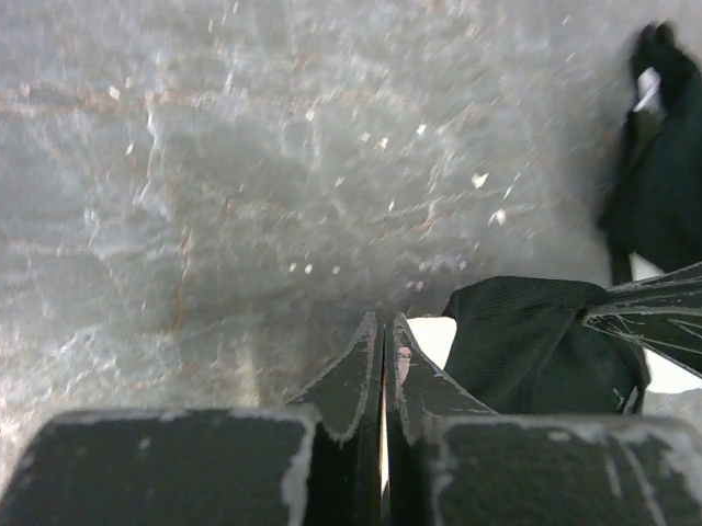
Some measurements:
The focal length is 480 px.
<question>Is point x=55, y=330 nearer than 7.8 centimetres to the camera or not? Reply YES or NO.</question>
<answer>NO</answer>
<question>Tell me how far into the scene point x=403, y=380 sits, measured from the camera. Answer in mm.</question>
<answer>90</answer>
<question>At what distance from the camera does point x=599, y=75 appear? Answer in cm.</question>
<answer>33.3</answer>
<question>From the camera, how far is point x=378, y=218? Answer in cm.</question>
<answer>23.6</answer>
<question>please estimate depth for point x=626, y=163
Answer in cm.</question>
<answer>30.6</answer>
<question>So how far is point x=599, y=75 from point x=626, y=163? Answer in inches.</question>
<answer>3.0</answer>
